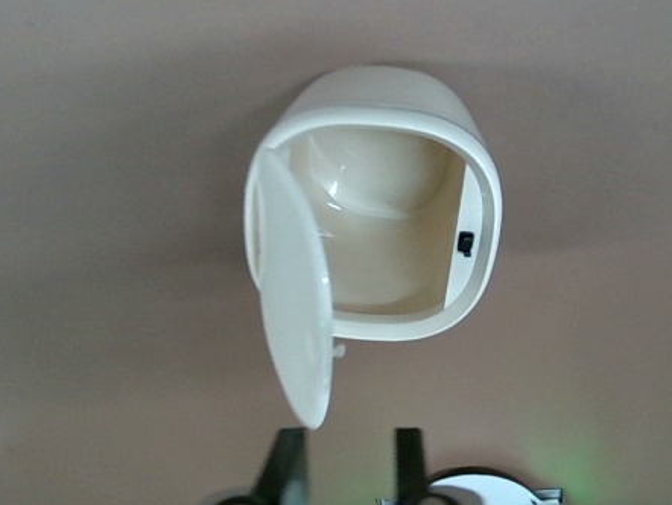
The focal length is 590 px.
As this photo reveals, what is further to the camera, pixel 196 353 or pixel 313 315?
pixel 196 353

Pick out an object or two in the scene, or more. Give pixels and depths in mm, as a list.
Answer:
- small dark catch (464,244): 303 mm

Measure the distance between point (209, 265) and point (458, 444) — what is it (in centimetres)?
28.9

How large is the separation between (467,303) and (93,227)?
12.18 inches

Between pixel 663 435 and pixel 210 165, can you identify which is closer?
pixel 210 165

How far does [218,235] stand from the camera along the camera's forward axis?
1.533ft

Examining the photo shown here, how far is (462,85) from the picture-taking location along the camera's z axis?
0.387 metres

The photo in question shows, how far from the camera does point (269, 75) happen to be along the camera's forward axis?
15.74 inches

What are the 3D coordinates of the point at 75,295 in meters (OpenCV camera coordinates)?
(-0.217, 0.036, 0.511)

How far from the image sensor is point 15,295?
1.696 ft

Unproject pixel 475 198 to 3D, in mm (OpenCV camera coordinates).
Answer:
(71, -27, 292)

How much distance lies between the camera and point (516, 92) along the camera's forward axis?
0.385 metres

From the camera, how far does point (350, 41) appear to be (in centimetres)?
38.2

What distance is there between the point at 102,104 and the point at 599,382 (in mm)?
459

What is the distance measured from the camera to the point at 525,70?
37.7cm

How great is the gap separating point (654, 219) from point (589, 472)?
27.8 cm

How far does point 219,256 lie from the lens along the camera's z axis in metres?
0.477
